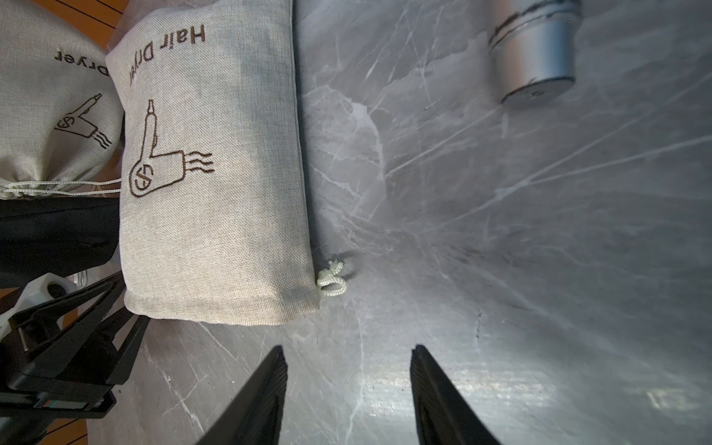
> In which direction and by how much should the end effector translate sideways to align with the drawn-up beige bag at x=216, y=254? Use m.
Relative to the jaws, the side-to-side position of the drawn-up beige bag at x=216, y=254 is 0.082 m left.
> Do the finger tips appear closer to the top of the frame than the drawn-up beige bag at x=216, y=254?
No.
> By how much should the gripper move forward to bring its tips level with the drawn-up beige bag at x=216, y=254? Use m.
The along-axis distance from the fingertips to the drawn-up beige bag at x=216, y=254 works out to 0.065 m.
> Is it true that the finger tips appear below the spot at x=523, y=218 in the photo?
Yes.
